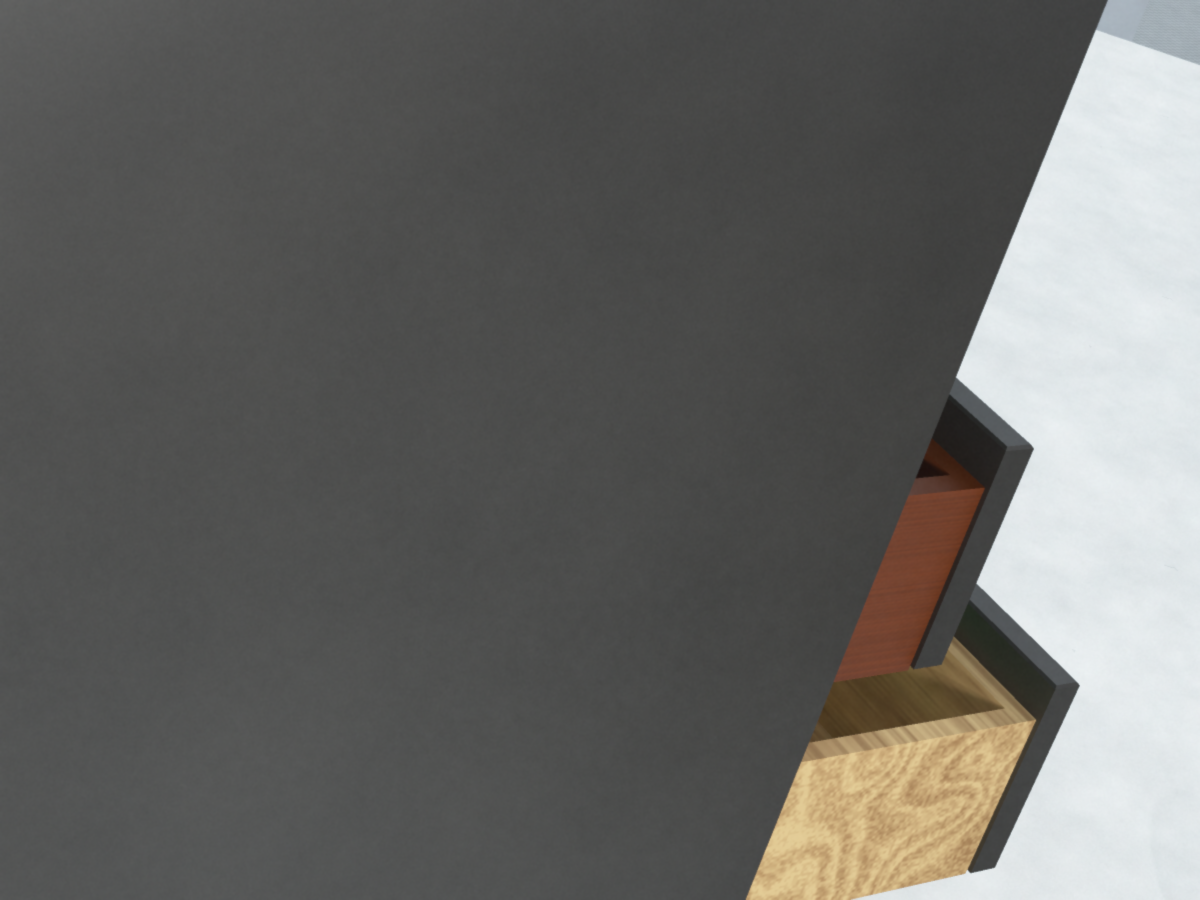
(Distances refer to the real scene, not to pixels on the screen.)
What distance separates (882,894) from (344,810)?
0.461 metres

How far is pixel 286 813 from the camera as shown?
0.633 meters

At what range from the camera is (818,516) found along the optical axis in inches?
26.64

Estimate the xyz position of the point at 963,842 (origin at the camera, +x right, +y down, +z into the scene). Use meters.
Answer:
(0.129, 0.140, 0.867)

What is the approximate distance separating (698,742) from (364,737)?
11.8cm

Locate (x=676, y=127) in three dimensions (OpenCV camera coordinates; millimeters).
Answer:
(18, -75, 566)

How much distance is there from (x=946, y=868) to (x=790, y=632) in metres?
0.208

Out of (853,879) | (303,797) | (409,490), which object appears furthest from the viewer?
(853,879)

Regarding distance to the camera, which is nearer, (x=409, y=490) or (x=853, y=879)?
(x=409, y=490)

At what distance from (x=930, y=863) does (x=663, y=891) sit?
156mm

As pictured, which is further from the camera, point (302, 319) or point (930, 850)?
point (930, 850)

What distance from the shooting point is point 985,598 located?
87.3 cm

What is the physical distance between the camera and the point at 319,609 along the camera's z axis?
0.596 meters

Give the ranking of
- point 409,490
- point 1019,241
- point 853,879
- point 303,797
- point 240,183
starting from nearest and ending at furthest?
point 240,183 → point 409,490 → point 303,797 → point 853,879 → point 1019,241

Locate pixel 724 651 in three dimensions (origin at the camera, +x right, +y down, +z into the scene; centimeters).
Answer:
(3.5, 5.7, 69.0)

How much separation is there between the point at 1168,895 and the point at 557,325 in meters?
0.636

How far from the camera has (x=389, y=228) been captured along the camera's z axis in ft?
1.770

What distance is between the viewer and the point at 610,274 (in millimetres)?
582

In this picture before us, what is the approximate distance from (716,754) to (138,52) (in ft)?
1.033

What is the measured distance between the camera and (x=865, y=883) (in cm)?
84.9

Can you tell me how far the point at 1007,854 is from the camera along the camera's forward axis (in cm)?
110.3

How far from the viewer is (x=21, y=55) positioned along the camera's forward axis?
0.468 metres
